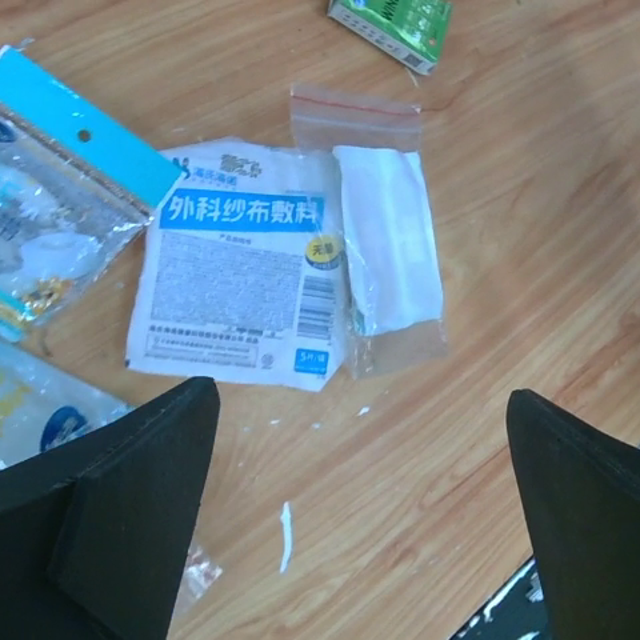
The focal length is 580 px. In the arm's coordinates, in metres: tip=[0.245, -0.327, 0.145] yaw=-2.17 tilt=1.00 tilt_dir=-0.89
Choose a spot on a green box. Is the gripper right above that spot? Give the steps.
Green box: pixel (420, 30)
Going straight down, the gripper lands at: (257, 381)
Offset right in the image ~ 0.075 m
Offset up in the image ~ 0.174 m
Image right, in the arm's axes = (cos(yaw), sin(yaw)) = (cos(-2.17), sin(-2.17)) = (-0.564, -0.826)
Image up, in the arm's axes = (-sin(yaw), cos(yaw)) = (0.826, -0.564)
Move = offset right * image right + offset up * image up = 0.075 * (-0.564, -0.826) + 0.174 * (0.826, -0.564) = (0.101, -0.160) m
New position = tip + move = (0.245, -0.327) + (0.101, -0.160) = (0.346, -0.487) m
Distance to move = sqrt(0.101**2 + (-0.160)**2) = 0.189 m
Lined up (within 0.02 m)? 0.189 >= 0.02, so no
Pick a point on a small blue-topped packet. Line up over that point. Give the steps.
Small blue-topped packet: pixel (47, 186)
Going straight down, the gripper lands at: (257, 381)
Offset right in the image ~ -0.085 m
Offset up in the image ~ 0.075 m
Image right, in the arm's axes = (cos(yaw), sin(yaw)) = (cos(-2.17), sin(-2.17)) = (-0.564, -0.826)
Image up, in the arm's axes = (-sin(yaw), cos(yaw)) = (0.826, -0.564)
Move = offset right * image right + offset up * image up = -0.085 * (-0.564, -0.826) + 0.075 * (0.826, -0.564) = (0.110, 0.028) m
New position = tip + move = (0.245, -0.327) + (0.110, 0.028) = (0.355, -0.299) m
Distance to move = sqrt(0.110**2 + 0.028**2) = 0.114 m
Already lined up (within 0.02 m)? 0.114 >= 0.02, so no
